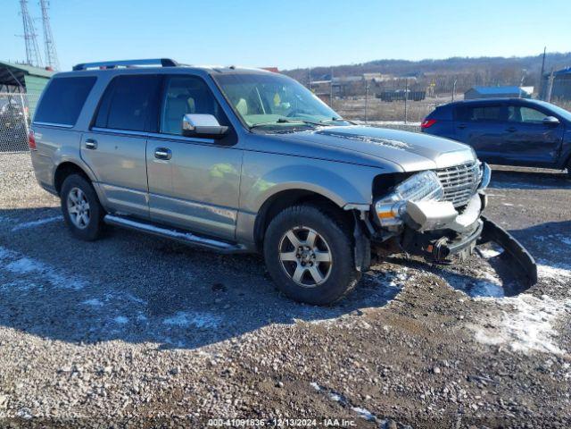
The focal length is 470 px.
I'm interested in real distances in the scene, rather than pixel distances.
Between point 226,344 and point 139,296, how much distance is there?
1.23 m

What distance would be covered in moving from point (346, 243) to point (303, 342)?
0.83m

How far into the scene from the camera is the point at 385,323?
3.78 metres

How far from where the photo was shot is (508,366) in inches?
125

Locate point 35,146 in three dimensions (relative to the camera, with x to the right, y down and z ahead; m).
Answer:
(-3.27, -0.89, 6.19)

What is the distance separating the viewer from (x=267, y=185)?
13.2 feet

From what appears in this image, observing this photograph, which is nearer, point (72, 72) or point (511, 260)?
point (511, 260)

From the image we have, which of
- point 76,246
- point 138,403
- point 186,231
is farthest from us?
point 76,246

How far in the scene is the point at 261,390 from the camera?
9.70 feet

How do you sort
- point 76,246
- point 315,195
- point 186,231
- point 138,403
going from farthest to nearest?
point 76,246
point 186,231
point 315,195
point 138,403

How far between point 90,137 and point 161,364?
10.5 feet

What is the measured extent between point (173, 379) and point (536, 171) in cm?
1017

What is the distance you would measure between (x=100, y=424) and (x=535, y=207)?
6898mm

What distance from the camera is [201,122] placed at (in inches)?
160

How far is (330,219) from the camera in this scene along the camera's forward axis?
3773 mm

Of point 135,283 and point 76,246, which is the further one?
point 76,246

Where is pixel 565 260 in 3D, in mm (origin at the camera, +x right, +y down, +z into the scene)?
(3023, 497, 5117)

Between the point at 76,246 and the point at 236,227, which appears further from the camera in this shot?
the point at 76,246

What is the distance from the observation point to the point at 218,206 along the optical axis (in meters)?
4.40

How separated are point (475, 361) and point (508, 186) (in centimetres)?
674

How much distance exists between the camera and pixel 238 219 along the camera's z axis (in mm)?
4301

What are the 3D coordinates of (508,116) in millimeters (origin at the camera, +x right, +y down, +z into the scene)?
(4669, -2041, 9891)

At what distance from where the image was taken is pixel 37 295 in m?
4.34
